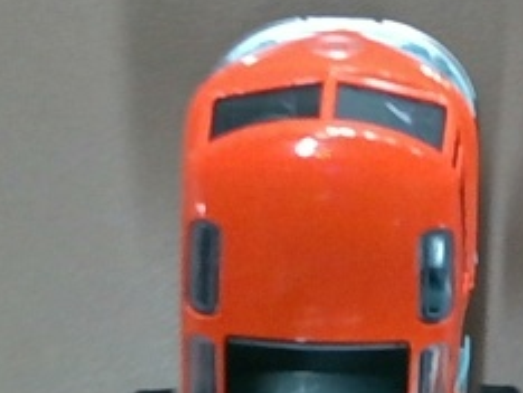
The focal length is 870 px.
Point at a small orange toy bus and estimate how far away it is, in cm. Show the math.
Position in the image: (334, 144)
Endpoints: (182, 323), (463, 323)
Span in pixels = 463 - 182 = 281 px
Real span ≈ 4.4 cm
Depth = focal length * real span / span in pixels = 870 * 4.4 / 281 = 13.6 cm
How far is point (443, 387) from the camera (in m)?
0.136
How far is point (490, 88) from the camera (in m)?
0.171
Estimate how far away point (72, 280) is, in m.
0.179
